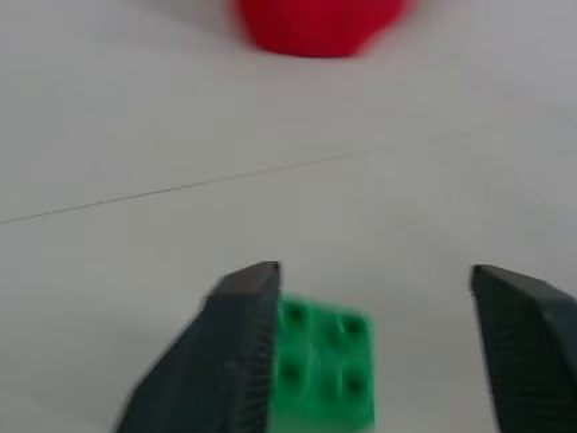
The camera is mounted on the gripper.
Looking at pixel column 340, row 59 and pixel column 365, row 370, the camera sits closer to pixel column 365, row 370.
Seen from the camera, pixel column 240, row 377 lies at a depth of 7 cm.
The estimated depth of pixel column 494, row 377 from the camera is 8 cm.
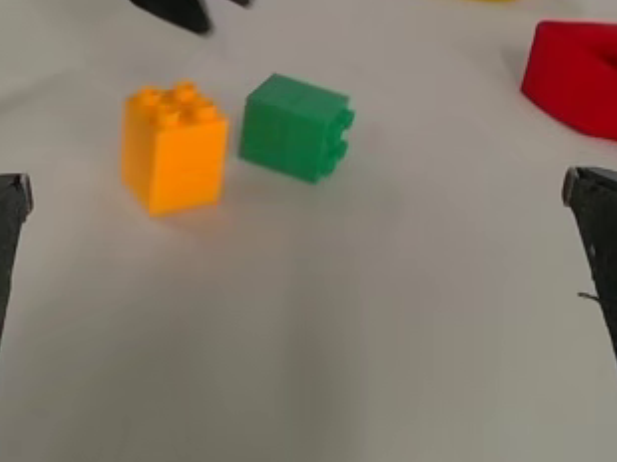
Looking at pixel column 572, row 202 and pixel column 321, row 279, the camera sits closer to pixel column 572, row 202.
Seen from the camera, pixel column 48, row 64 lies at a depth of 38 cm.
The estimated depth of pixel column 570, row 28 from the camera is 46 cm.
